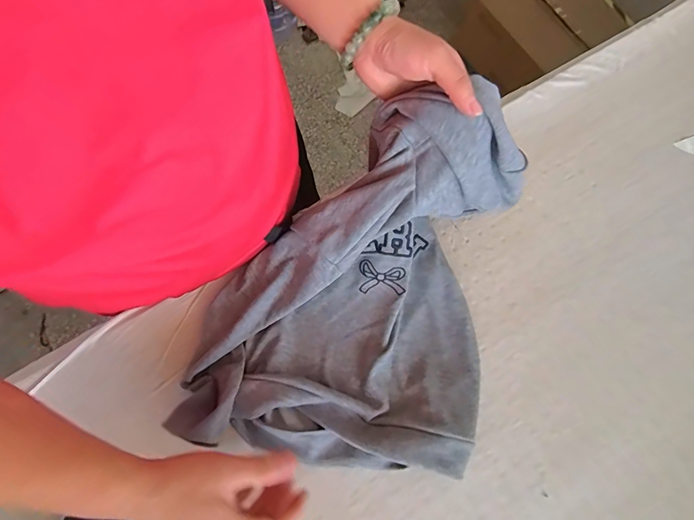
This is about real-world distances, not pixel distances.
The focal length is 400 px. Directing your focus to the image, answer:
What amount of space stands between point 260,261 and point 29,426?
255mm

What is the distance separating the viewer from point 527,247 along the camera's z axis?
21.30 inches

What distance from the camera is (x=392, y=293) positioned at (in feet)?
1.576

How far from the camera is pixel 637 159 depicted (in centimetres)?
56.9

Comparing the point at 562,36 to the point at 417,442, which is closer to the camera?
the point at 417,442

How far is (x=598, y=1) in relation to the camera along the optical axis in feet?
4.215

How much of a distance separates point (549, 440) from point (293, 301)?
1.130 feet

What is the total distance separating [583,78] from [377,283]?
45.0 centimetres

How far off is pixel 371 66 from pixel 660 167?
1.513 ft

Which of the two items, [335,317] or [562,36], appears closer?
[335,317]

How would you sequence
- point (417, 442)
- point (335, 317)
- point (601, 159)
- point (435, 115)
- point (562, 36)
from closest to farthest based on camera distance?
point (435, 115) < point (417, 442) < point (335, 317) < point (601, 159) < point (562, 36)

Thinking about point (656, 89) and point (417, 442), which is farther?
point (656, 89)

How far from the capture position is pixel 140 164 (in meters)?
0.254

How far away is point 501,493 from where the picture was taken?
46.2 cm

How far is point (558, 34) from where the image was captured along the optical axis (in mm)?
1309

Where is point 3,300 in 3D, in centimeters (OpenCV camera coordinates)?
(-109.5, 13.1, 128.7)

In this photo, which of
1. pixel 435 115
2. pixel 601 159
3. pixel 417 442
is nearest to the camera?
pixel 435 115

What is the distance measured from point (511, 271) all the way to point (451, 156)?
8.58 inches

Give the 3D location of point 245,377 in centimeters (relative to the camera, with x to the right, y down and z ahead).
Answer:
(-11.4, 13.3, 45.7)

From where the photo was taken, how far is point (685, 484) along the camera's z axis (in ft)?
1.573

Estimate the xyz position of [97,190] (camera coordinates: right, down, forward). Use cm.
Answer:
(-14.7, -4.1, 23.8)

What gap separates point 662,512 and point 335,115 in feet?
4.700

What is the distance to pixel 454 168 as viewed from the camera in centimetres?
39.7
